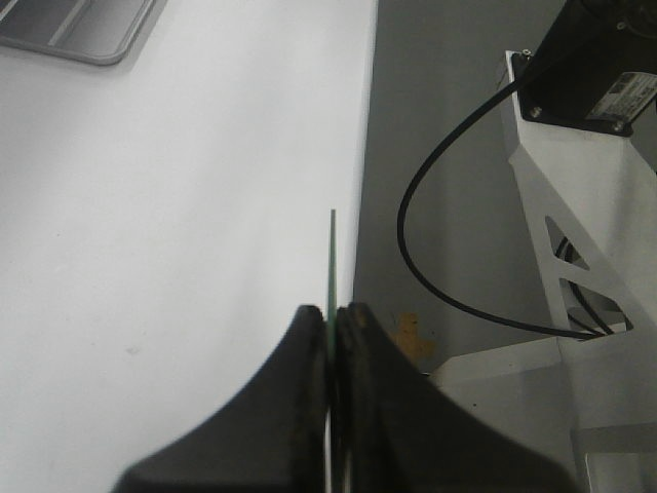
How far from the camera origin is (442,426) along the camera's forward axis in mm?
68

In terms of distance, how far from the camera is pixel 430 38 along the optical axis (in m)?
1.704

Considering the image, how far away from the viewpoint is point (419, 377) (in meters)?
0.087

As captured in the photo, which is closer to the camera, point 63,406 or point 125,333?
point 63,406

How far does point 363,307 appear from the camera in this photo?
0.398ft

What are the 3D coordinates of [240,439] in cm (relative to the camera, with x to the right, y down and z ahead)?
(-1.1, 2.7, 6.3)

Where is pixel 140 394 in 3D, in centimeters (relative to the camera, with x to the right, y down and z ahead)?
(-9.3, 8.4, 24.8)

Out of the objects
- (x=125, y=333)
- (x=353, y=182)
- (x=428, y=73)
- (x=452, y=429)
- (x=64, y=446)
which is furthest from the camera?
(x=428, y=73)

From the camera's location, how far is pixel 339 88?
393 millimetres

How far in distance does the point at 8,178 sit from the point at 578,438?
1.565 ft

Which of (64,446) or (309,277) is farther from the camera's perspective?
(309,277)

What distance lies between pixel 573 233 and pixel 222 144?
28.5 centimetres

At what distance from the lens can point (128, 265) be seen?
284 mm

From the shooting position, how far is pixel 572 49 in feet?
1.205

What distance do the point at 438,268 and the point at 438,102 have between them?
574mm

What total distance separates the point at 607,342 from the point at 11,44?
0.532 metres

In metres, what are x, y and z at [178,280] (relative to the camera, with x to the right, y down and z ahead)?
(-0.085, 0.032, 0.284)

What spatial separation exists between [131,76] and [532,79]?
11.62 inches

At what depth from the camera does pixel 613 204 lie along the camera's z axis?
40.8 cm

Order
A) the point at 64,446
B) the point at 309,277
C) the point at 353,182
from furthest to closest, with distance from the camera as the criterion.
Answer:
1. the point at 353,182
2. the point at 309,277
3. the point at 64,446

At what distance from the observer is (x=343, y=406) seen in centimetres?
9.7

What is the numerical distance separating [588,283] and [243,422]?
0.429 m

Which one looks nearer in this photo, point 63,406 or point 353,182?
point 63,406
